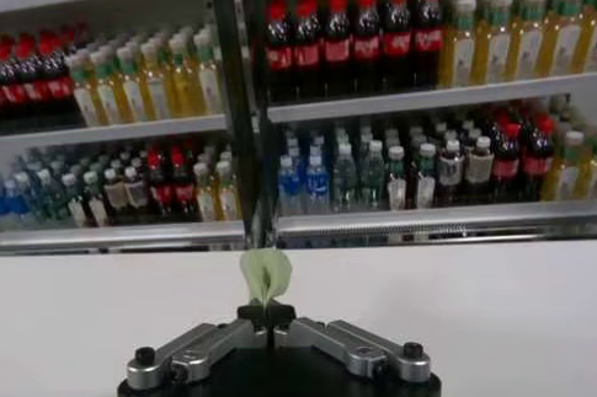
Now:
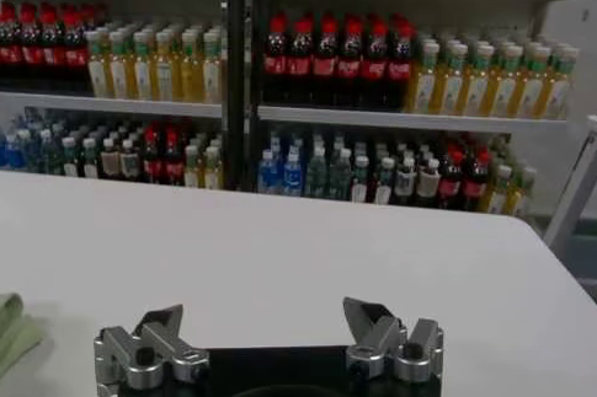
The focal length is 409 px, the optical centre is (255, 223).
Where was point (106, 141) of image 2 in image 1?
[107, 173]
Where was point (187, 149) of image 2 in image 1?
[196, 168]
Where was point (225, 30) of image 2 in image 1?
[216, 28]
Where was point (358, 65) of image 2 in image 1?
[378, 42]
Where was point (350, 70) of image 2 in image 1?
[369, 49]
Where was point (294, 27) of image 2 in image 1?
[296, 10]
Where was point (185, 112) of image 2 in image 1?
[187, 128]
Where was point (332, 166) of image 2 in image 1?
[362, 163]
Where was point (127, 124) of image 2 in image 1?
[129, 149]
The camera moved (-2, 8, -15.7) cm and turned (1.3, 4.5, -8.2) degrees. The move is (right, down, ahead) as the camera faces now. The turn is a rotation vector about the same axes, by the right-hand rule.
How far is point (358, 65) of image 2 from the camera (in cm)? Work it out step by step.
In image 1: (378, 42)
Lens distortion: small
Corrected for the turn = (378, 42) rotated by (-1.3, -4.5, 8.2) degrees = (366, 73)
Parallax in x = 366 − 358 = 8 px, too small to triangulate
Depth by eye ≈ 116.6 cm
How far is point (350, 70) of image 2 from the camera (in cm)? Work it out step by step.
In image 1: (369, 49)
Lens distortion: small
Corrected for the turn = (369, 49) rotated by (-1.3, -4.5, 8.2) degrees = (356, 78)
Parallax in y = 78 − 70 = 8 px, too small to triangulate
Depth by eye ≈ 117.1 cm
